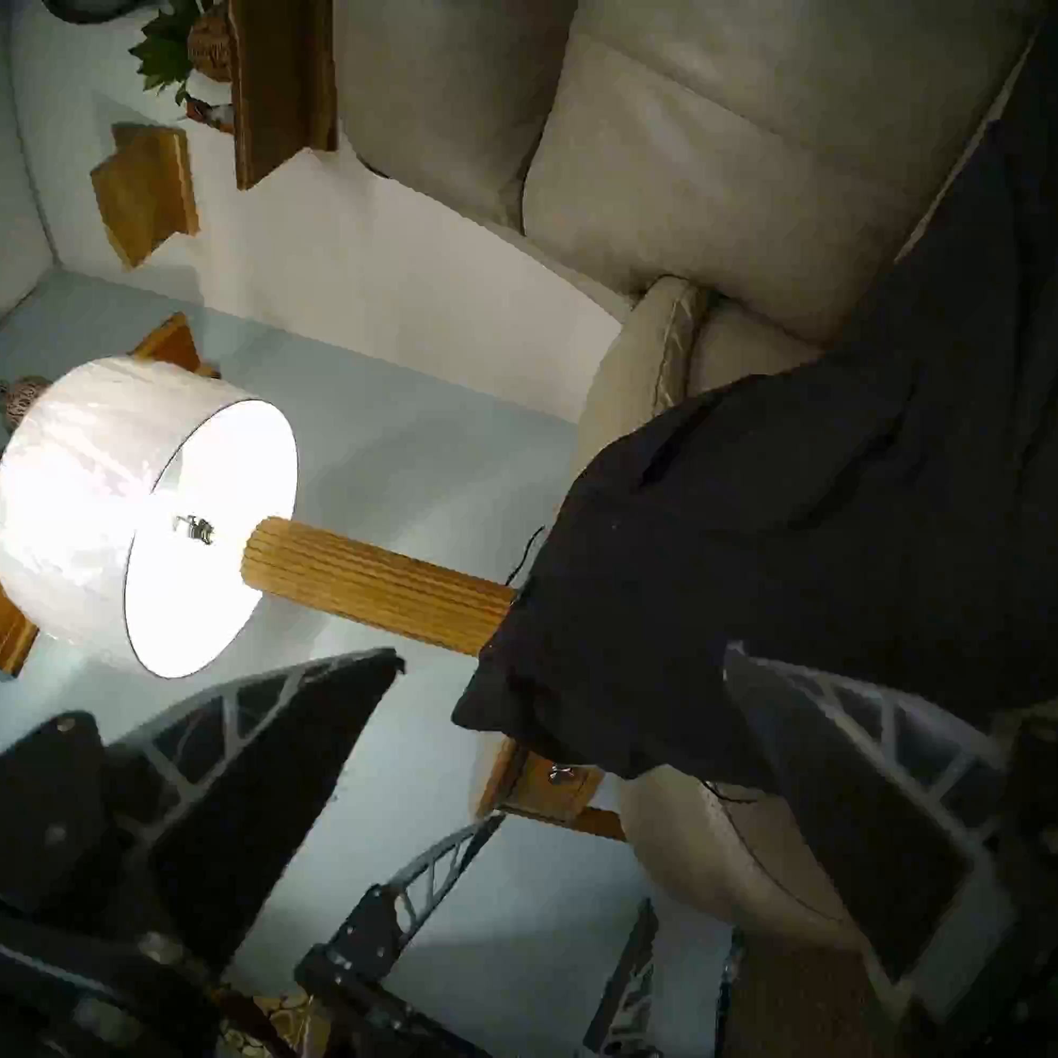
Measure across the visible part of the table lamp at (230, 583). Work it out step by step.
True size ≈ 43.0 cm
Edge pixels: (188, 674), (295, 446)
Apparent size = √((295 - 188)² + (674 - 446)²) = 252 px
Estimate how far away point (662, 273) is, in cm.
51.5
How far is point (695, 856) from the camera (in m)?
0.270
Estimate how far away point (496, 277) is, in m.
1.219
